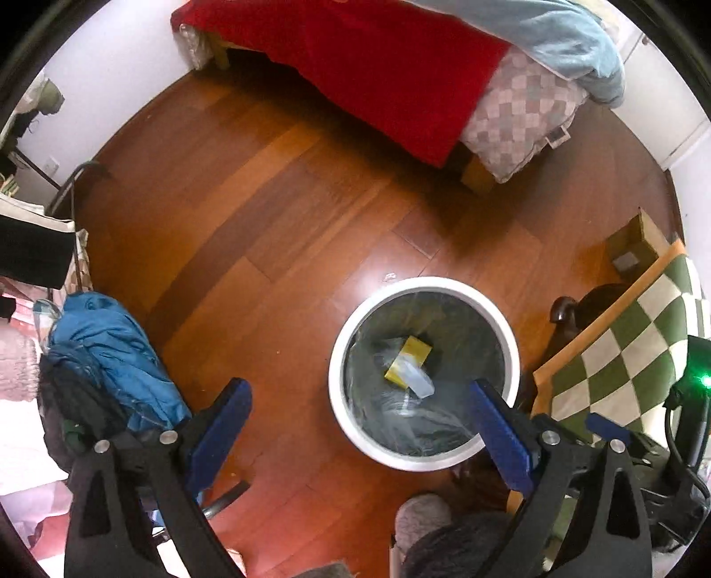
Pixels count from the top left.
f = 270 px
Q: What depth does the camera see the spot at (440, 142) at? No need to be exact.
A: 0.52 metres
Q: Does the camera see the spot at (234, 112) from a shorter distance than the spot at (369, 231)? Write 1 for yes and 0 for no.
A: 0
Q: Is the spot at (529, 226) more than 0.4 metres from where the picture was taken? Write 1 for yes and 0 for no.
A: 1
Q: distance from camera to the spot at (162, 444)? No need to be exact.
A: 0.06 metres
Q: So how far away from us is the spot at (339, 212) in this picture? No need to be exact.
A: 0.65 metres
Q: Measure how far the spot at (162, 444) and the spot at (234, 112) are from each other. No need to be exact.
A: 1.08 metres
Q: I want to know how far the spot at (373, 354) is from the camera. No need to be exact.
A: 0.51 metres
